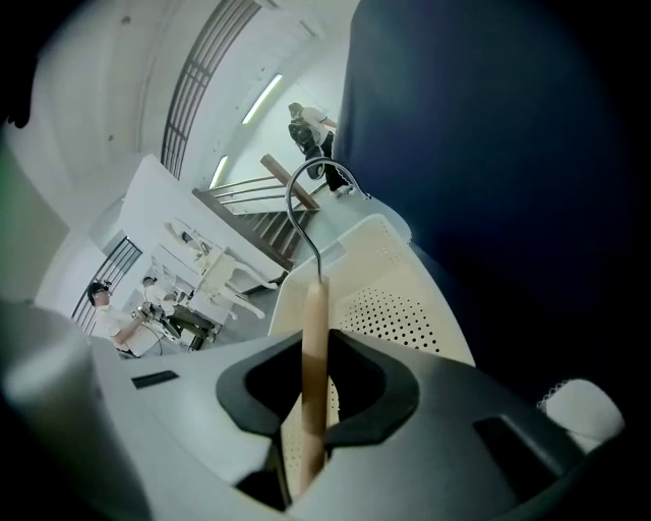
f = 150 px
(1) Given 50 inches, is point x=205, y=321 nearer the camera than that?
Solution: No.
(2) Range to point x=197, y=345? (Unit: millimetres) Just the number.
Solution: 2815
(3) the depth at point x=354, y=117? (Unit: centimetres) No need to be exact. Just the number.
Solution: 16
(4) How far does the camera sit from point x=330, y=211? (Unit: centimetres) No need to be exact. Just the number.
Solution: 224
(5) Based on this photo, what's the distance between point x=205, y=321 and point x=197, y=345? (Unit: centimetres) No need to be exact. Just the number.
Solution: 117
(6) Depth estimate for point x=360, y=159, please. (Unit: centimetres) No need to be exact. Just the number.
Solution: 21
